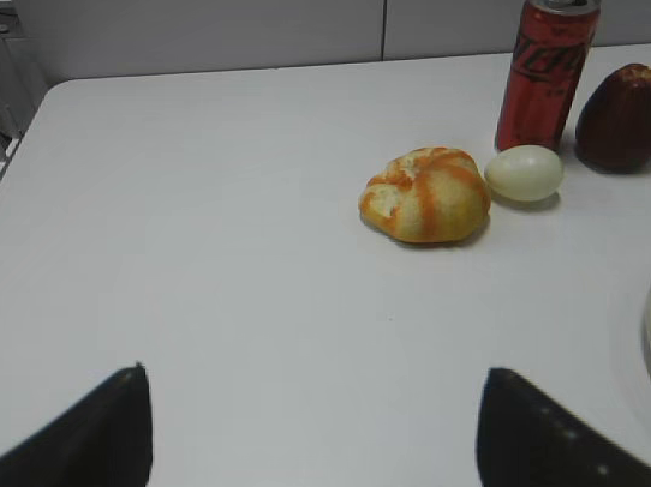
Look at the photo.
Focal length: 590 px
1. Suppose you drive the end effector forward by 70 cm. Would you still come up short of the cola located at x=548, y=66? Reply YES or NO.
NO
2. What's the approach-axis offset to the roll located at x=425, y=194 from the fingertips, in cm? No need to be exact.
35 cm
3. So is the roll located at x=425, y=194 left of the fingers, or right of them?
Right
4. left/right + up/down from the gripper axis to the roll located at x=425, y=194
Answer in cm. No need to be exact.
9 cm right / 4 cm down
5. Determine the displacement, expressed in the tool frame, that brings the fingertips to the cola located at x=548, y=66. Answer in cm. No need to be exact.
19 cm right / 5 cm up / 40 cm forward
